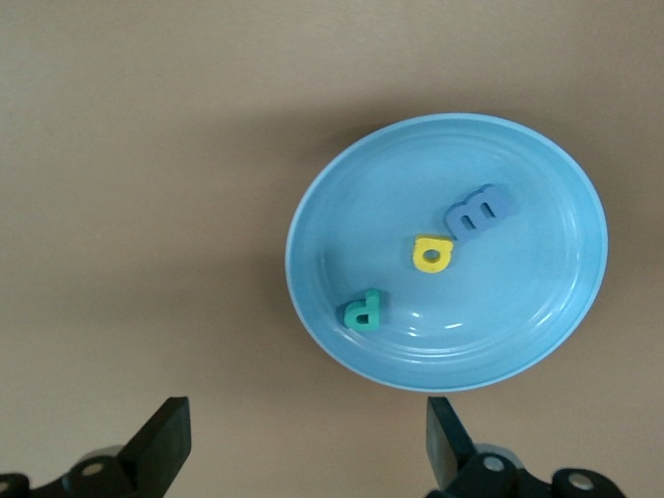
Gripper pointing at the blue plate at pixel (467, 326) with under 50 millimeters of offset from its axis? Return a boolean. False
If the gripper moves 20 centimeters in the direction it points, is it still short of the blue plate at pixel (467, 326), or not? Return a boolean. False
